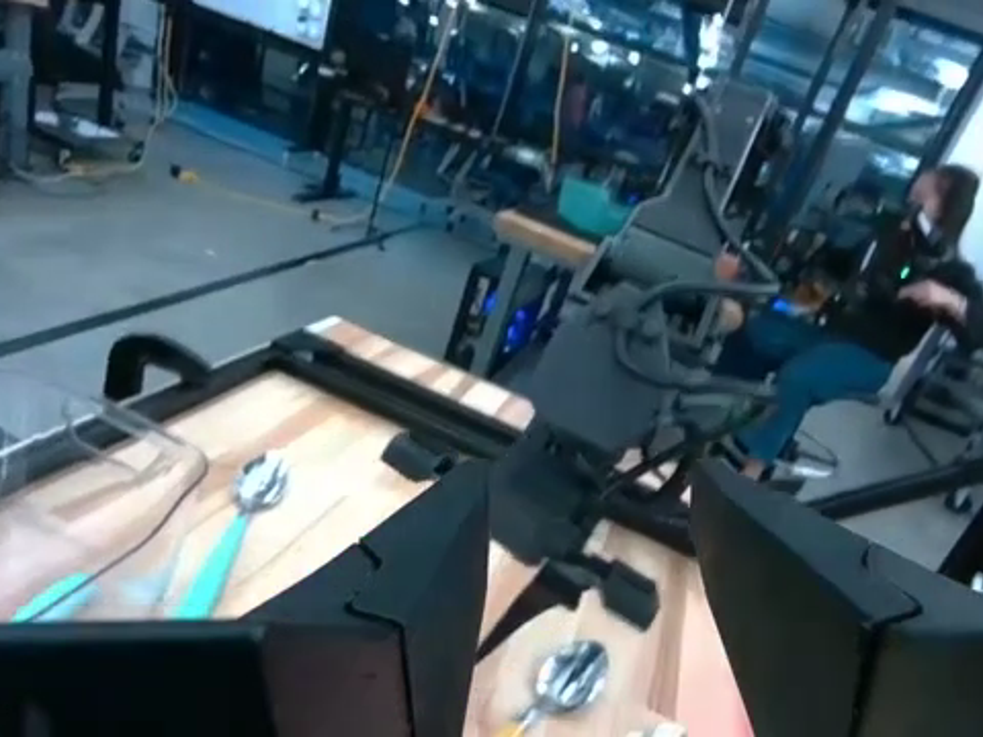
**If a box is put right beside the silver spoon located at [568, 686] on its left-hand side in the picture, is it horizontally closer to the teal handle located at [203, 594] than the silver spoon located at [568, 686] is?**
yes

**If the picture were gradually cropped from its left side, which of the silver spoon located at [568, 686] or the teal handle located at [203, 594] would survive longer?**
the silver spoon

